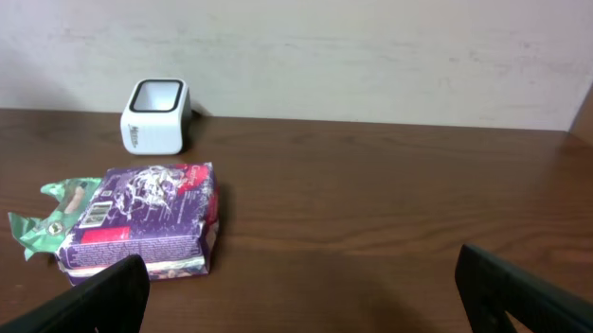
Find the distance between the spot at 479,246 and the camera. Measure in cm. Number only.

33.4

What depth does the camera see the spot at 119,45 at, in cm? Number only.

54.9

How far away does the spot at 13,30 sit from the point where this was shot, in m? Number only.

0.538

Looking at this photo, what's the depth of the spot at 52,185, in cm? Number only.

33.3

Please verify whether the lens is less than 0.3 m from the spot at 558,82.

No.

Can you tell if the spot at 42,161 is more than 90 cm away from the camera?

No.

